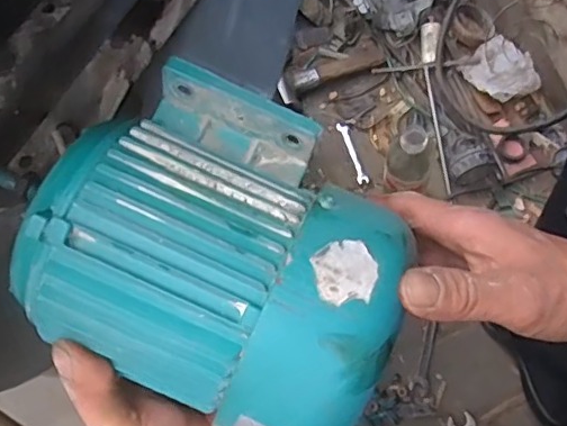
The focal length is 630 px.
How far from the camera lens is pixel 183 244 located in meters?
0.286

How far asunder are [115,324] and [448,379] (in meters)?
0.685

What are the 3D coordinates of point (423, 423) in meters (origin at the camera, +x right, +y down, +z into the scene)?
(0.194, 0.291, 0.867)

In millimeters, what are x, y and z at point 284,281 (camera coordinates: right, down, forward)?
(1, 30, 279)

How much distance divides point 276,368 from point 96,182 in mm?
117

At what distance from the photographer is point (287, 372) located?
28.3cm

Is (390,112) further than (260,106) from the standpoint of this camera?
Yes

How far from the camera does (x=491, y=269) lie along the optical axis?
0.313 m

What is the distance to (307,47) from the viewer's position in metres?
1.096

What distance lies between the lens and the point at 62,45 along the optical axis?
50.4cm

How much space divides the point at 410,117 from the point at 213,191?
772mm

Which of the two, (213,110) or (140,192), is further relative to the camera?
(213,110)

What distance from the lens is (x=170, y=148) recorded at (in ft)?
1.031

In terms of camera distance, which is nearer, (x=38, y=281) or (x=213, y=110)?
(x=38, y=281)

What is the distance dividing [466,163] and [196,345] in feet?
2.348

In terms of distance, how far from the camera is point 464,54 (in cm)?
102.8

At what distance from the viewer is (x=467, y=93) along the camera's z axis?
1.009m

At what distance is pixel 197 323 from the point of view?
288mm

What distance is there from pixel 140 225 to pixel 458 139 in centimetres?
75.4

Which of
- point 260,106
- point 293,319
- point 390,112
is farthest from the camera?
point 390,112

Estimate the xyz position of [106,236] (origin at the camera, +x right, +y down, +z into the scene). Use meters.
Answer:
(-0.078, 0.010, 0.289)

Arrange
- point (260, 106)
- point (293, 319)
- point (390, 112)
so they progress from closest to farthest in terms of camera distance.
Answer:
point (293, 319) < point (260, 106) < point (390, 112)

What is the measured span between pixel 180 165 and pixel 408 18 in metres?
0.823
